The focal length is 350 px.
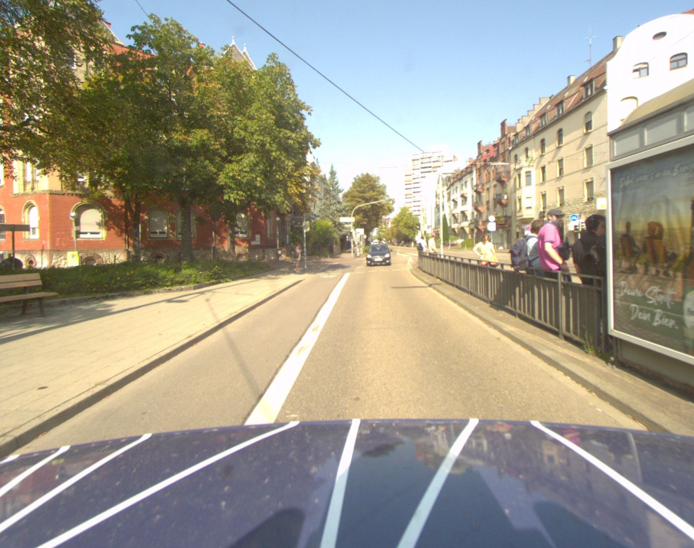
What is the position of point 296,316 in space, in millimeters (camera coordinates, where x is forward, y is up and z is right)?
(8463, -993, -1198)

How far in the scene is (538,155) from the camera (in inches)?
1688

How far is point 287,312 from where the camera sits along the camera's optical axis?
9032mm

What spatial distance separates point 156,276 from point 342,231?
39914 mm

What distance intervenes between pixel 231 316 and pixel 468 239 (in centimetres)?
6595

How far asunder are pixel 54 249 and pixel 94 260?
237cm

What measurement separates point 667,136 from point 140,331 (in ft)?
26.7

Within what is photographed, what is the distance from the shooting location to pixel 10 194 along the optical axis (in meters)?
25.6

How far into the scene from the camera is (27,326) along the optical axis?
279 inches

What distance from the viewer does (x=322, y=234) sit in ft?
148

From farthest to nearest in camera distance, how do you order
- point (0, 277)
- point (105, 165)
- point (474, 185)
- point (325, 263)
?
point (474, 185)
point (325, 263)
point (0, 277)
point (105, 165)

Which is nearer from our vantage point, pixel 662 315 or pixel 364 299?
pixel 662 315

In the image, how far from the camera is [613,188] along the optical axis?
3486mm

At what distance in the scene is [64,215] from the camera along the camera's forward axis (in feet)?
78.8

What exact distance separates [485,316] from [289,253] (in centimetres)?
2818

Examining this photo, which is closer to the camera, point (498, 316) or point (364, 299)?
point (498, 316)

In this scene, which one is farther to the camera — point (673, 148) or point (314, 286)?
point (314, 286)

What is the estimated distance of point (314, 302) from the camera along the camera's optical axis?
412 inches

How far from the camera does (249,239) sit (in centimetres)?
3183

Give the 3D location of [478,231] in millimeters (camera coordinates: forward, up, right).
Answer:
(67427, 8402, 25925)

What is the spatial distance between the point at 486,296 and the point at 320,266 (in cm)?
1860

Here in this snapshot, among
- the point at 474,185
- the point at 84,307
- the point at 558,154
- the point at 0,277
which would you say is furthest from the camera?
the point at 474,185

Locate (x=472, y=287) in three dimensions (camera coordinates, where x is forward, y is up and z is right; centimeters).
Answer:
(877, -33, 317)
